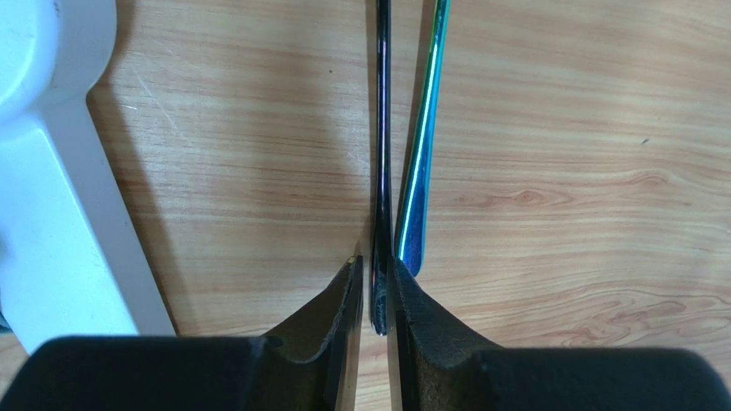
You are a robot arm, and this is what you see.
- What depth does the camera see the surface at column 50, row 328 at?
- About 10.6 centimetres
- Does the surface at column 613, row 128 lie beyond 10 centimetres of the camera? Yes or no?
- Yes
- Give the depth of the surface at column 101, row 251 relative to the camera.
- About 10.1 centimetres
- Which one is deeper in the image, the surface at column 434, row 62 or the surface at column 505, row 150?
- The surface at column 505, row 150
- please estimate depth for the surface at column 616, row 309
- About 20.7 centimetres
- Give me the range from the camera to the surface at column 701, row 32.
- About 14.6 centimetres
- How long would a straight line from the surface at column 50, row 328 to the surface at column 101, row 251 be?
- About 2.8 centimetres
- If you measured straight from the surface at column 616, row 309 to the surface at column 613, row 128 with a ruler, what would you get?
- About 10.6 centimetres
